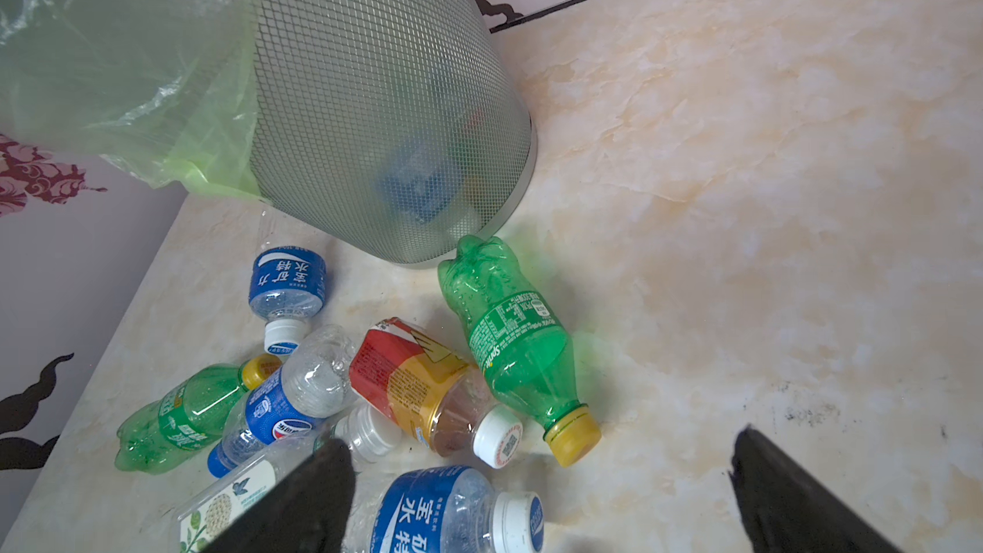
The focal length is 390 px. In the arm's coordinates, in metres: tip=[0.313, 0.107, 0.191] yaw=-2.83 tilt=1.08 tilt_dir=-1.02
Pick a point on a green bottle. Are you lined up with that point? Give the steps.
Green bottle: pixel (520, 344)
Spot straight below the gripper: (656, 475)
Gap right in the picture: about -0.062 m
Gap up in the picture: about 0.065 m
Picture right, in the arm's axes = (cos(yaw), sin(yaw)) = (cos(-2.83), sin(-2.83)) = (-0.952, -0.307)
Picture up, in the arm's axes = (-sin(yaw), cos(yaw)) = (0.307, -0.952)
Move = gap right * picture right + gap up * picture up = -0.062 * (-0.952, -0.307) + 0.065 * (0.307, -0.952) = (0.079, -0.043) m
Goal = tip + move = (0.313, 0.107) + (0.079, -0.043) = (0.392, 0.064) m
Length of the move = sqrt(0.079^2 + (-0.043)^2) = 0.090 m
Lined up (within 0.02 m)? 0.090 >= 0.02, so no
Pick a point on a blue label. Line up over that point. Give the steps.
Blue label: pixel (288, 266)
Spot straight below the gripper: (656, 475)
Gap right in the picture: about -0.312 m
Gap up in the picture: about 0.168 m
Picture right, in the arm's axes = (cos(yaw), sin(yaw)) = (cos(-2.83), sin(-2.83)) = (-0.952, -0.307)
Picture up, in the arm's axes = (-sin(yaw), cos(yaw)) = (0.307, -0.952)
Move = gap right * picture right + gap up * picture up = -0.312 * (-0.952, -0.307) + 0.168 * (0.307, -0.952) = (0.349, -0.064) m
Goal = tip + move = (0.313, 0.107) + (0.349, -0.064) = (0.662, 0.043) m
Length of the move = sqrt(0.349^2 + (-0.064)^2) = 0.355 m
Lined up already (within 0.02 m)? 0.355 >= 0.02, so no
